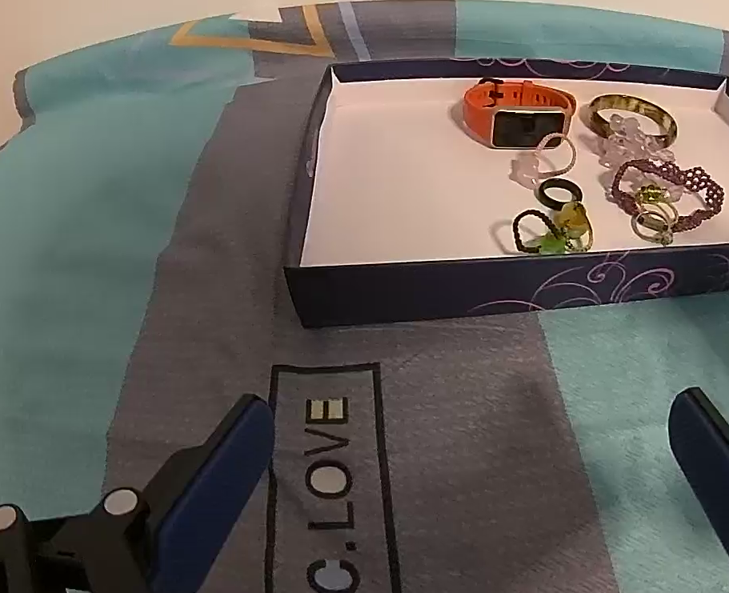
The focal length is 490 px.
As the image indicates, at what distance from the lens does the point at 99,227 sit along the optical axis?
247 millimetres

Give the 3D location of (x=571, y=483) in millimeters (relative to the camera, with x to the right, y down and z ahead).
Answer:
(62, 61, 138)

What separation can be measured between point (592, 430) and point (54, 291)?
9.79 inches

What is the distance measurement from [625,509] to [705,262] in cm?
10.4

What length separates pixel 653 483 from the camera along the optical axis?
131 millimetres

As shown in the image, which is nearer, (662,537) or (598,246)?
(662,537)

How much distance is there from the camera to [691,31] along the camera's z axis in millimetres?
317

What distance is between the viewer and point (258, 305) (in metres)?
0.199

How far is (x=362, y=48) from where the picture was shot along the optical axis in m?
0.359

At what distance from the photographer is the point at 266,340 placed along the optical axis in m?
0.188

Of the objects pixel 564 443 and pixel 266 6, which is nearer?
pixel 564 443

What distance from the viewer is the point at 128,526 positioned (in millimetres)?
68

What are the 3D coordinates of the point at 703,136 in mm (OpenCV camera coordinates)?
(224, -107, 261)

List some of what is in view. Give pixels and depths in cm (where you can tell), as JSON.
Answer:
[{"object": "green bangle", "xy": [630, 122]}, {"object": "purple beaded bracelet", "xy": [694, 198]}, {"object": "orange smartwatch", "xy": [514, 114], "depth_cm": 24.1}, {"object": "shallow navy box", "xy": [546, 294], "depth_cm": 17.4}, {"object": "patterned cloth", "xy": [66, 302], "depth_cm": 21.1}]

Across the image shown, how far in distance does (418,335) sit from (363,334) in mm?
20

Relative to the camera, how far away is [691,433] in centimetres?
8.7

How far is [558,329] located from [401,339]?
60 mm

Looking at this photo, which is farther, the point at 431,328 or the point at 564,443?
the point at 431,328
